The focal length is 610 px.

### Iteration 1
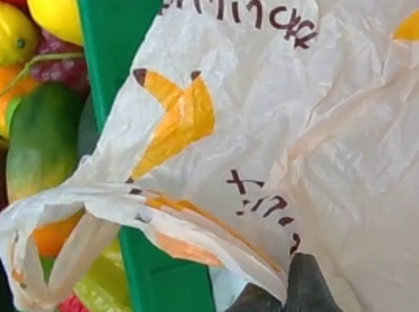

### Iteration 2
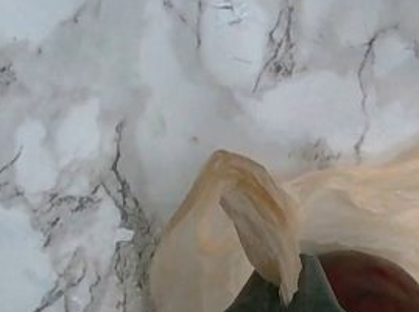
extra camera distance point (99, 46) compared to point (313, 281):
11 centimetres
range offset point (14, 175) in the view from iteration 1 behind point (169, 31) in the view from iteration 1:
23 centimetres
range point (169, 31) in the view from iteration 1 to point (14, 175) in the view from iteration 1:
26 centimetres
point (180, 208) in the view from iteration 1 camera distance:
15 centimetres
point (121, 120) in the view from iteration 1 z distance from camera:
20 centimetres
